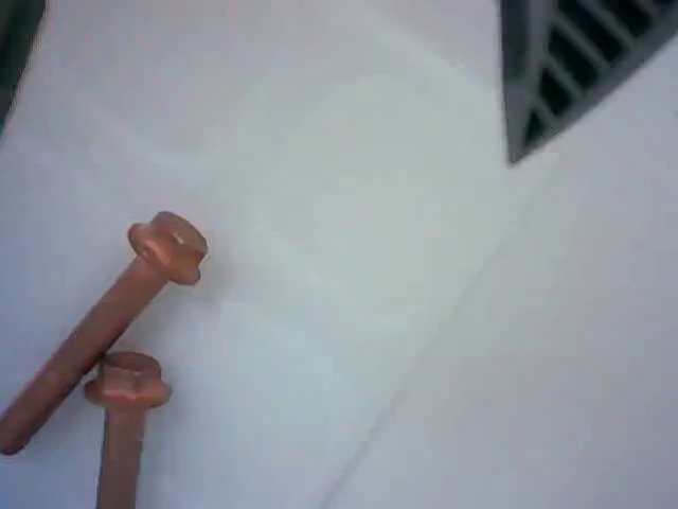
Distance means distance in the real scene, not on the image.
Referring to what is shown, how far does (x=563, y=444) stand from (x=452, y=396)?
2.29 inches

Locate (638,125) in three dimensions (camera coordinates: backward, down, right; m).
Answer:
(-0.274, -0.074, 0.171)

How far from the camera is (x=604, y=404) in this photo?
0.247 meters

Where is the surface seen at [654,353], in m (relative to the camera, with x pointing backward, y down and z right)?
(-0.251, 0.052, 0.165)

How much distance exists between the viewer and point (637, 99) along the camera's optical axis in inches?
10.87

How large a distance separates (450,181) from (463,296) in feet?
0.209

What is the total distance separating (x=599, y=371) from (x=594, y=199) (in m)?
0.093

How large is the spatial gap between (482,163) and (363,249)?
82 millimetres

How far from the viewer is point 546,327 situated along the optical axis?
25.6cm

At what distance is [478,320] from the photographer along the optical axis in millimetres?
262

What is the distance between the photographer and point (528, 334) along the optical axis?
257mm

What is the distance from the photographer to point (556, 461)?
24.2 centimetres

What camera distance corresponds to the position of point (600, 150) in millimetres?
273

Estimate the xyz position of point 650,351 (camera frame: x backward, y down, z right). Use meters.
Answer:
(-0.251, 0.050, 0.163)

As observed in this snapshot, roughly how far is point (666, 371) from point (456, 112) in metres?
0.176

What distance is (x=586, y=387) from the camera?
249mm

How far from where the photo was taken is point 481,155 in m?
0.268

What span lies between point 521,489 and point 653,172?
187mm
